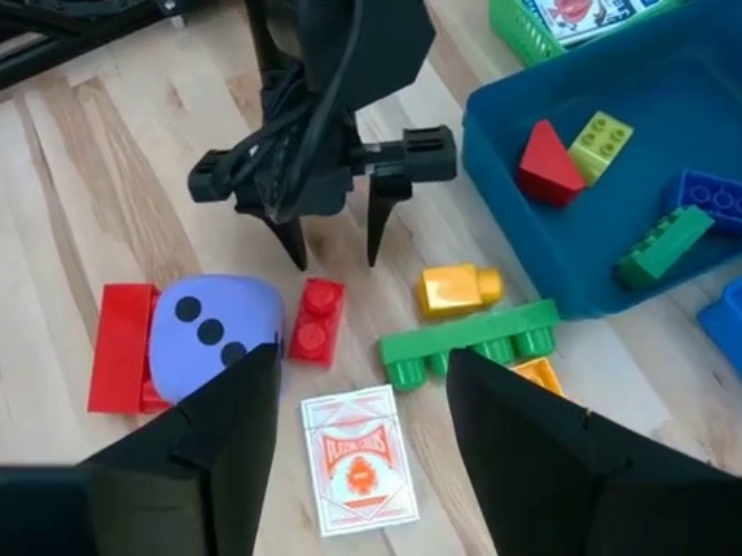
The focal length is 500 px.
Question: If the picture were mirrored horizontally, on which side of the card deck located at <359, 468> would the green brick located at <682, 226> show up, left or right?
Answer: left

Question: Switching this landscape shot to portrait by rotating it 90 degrees to the left, is the card deck above or below the green brick located at <682, 226>?
Answer: below

Question: A caption banner slides in from one edge of the photo. From which edge, bottom or top, must it come to cover the green brick located at <682, 226> before the card deck?
Answer: top

Question: If a waterline drawn on the image rose steadily from its bottom edge, which of the green brick located at <682, 226> or the card deck would it reach last?
Answer: the green brick

